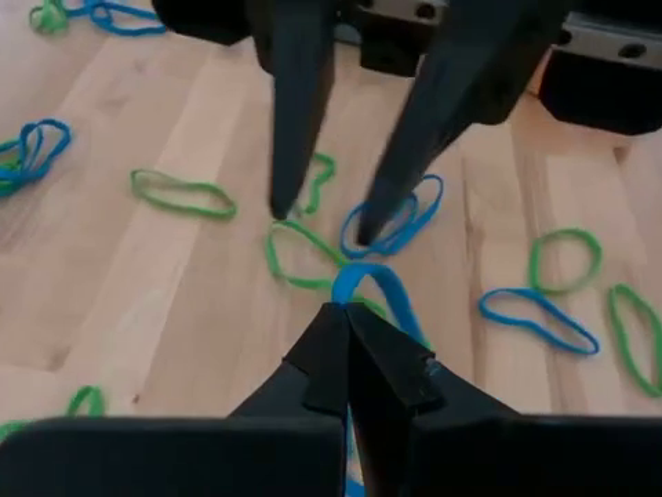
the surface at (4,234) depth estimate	27.3 centimetres
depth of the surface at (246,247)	29.7 centimetres
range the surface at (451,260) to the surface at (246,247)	14.2 centimetres
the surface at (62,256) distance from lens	27.2 centimetres
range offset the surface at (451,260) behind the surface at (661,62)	18.2 centimetres
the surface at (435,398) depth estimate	6.4 centimetres
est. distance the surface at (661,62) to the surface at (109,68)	38.8 centimetres
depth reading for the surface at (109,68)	37.5 centimetres
